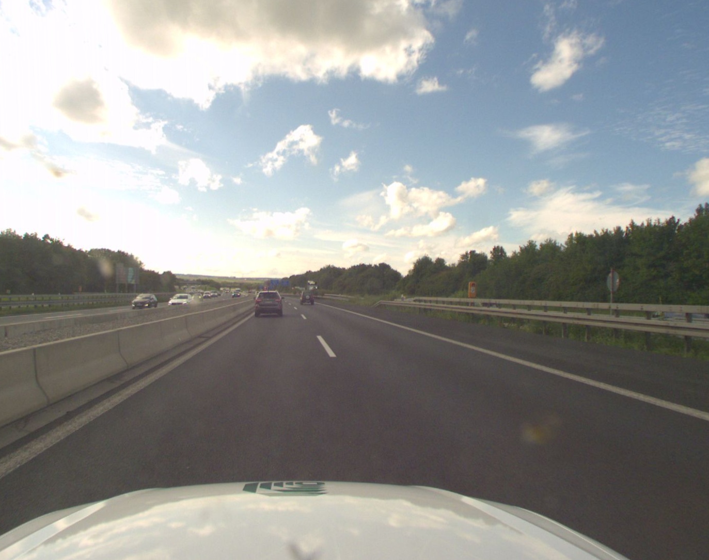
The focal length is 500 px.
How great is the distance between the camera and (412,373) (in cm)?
955

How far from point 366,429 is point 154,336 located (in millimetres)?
8813

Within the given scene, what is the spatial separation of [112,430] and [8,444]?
3.45 ft

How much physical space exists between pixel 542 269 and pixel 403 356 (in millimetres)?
75574

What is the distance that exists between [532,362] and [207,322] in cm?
1406

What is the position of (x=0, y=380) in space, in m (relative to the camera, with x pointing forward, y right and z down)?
(5.59, -4.42, 1.24)

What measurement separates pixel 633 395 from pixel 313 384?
4.61m

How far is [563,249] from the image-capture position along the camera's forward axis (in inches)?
3174

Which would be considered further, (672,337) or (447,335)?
(447,335)

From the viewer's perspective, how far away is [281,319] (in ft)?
94.9

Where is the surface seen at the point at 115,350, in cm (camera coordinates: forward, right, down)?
(967, -499, 144)

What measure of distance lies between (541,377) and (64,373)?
26.1 feet

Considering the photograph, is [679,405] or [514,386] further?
[514,386]

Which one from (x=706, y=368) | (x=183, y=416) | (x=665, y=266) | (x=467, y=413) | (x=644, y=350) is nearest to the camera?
(x=183, y=416)

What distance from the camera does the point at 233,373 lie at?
9.36 meters

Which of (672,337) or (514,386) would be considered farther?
(672,337)

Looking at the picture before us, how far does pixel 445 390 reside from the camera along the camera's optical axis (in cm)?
808

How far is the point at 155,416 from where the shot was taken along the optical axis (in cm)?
592

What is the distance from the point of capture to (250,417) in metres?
6.08

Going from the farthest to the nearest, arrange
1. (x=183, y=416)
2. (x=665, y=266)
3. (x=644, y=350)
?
(x=665, y=266) → (x=644, y=350) → (x=183, y=416)

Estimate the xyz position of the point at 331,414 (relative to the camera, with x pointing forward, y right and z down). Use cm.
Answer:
(630, -34, 167)

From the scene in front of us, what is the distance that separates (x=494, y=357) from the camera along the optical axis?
11.9 meters

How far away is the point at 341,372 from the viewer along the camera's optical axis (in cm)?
956
